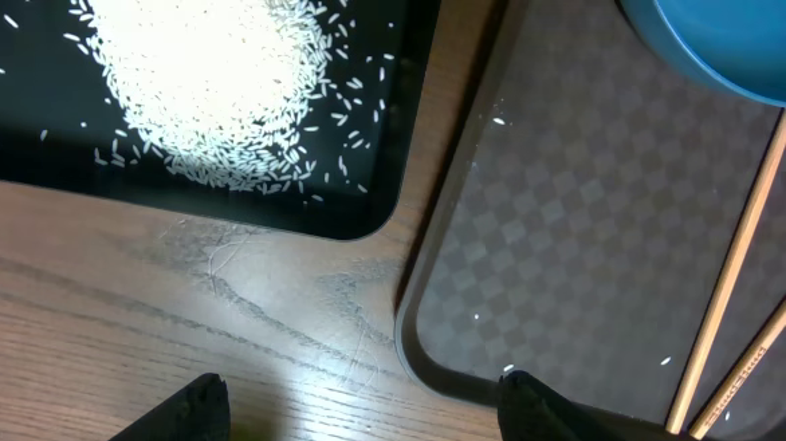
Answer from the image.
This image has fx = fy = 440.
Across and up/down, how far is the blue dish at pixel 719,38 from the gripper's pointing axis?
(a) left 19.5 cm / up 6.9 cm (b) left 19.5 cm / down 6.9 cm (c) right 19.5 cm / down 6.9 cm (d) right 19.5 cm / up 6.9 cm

d

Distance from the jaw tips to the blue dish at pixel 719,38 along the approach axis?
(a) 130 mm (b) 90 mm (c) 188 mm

c

